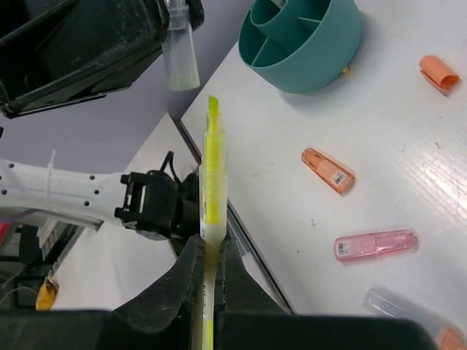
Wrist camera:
Can you estimate how wide the pink marker at column 373, row 244 actually is in centimetres? Answer: 2.4 centimetres
Give me the longest visible dimension of the pink marker at column 373, row 244. Answer in centimetres. Answer: 8.3 centimetres
From the camera, how far is the orange marker at column 339, row 178 in centimetres? Answer: 43.3 centimetres
